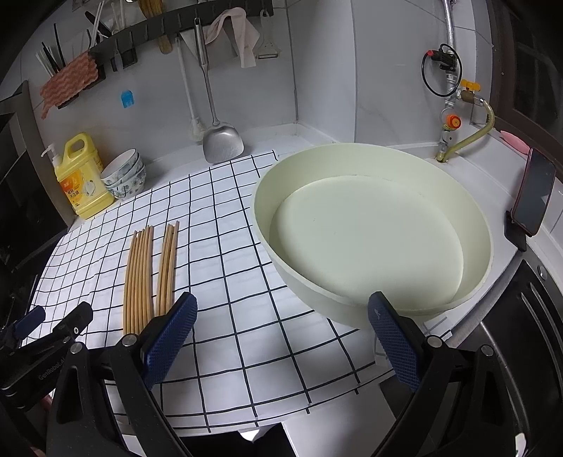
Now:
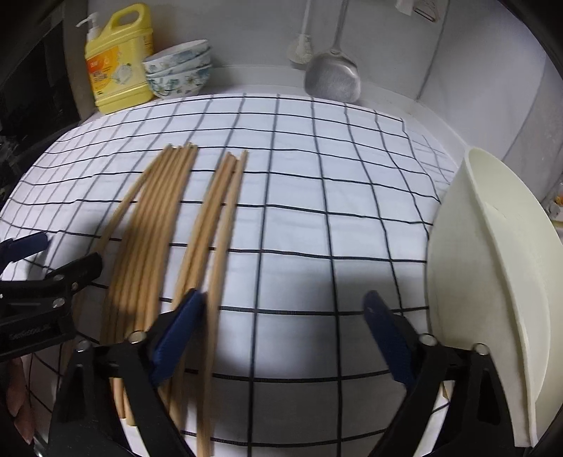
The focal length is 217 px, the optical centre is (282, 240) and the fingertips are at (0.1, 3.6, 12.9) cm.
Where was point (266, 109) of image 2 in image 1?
[184, 188]
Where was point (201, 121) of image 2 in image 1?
[150, 209]
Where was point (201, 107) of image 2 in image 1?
[148, 200]
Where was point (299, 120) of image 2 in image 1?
[204, 187]
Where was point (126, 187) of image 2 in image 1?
[123, 259]
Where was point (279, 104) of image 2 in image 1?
[190, 181]
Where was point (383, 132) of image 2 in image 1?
[258, 168]
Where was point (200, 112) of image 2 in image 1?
[148, 204]
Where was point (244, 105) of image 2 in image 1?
[171, 190]
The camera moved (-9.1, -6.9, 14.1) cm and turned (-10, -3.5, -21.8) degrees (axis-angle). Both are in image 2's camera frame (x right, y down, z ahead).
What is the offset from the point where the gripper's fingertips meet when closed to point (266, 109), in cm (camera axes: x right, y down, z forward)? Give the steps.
Same point in image 1: (184, 188)
Lens distortion: too large to triangulate
Depth ≈ 24.0 cm
Right of the camera ≈ -2.1 cm
Down from the camera ≈ -16.8 cm
Offset = (right, down, depth) − fingertips = (-2.1, -16.8, 24.0) − (0.1, 3.6, 12.9) = (-2.2, -20.4, 11.1) cm
Between the fingers? no
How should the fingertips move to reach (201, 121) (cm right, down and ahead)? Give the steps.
Same point in image 1: (150, 209)
Lens distortion: too large to triangulate
Depth ≈ 22.5 cm
Right of the camera ≈ -10.0 cm
Down from the camera ≈ -14.7 cm
Offset = (right, down, depth) − fingertips = (-10.0, -14.7, 22.5) − (0.1, 3.6, 12.9) = (-10.1, -18.3, 9.6) cm
Between the fingers? no
